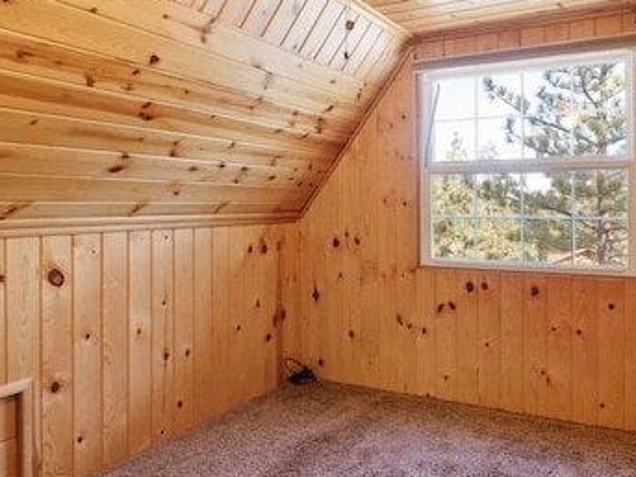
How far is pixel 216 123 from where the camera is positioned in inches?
99.2

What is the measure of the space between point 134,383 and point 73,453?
0.36 metres

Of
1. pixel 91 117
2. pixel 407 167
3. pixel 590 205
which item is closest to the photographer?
pixel 91 117

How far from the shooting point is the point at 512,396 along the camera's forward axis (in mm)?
2963

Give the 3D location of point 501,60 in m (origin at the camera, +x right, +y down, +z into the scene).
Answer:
(0.94, -0.91, 2.78)

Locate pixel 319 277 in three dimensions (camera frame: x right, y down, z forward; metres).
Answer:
(0.03, 0.23, 3.60)

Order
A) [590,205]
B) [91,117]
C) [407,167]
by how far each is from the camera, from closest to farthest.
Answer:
1. [91,117]
2. [590,205]
3. [407,167]

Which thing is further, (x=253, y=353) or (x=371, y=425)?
(x=253, y=353)

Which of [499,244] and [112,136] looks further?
[499,244]

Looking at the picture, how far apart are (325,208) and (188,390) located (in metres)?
1.26

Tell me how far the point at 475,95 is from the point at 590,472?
1897 mm

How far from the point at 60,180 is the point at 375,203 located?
1.66m

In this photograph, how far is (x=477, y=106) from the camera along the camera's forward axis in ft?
9.92

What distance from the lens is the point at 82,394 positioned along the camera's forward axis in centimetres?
262

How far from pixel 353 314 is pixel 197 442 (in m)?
1.09

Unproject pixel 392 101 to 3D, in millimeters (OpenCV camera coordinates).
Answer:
(432, -787, 3211)

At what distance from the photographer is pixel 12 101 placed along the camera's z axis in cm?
187

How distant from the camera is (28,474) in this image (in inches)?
96.2

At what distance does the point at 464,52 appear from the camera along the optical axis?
9.58 ft

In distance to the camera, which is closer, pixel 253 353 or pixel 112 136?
pixel 112 136

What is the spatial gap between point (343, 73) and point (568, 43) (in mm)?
1104

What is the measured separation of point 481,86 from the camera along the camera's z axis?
9.83ft

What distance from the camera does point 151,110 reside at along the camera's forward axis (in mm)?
2230
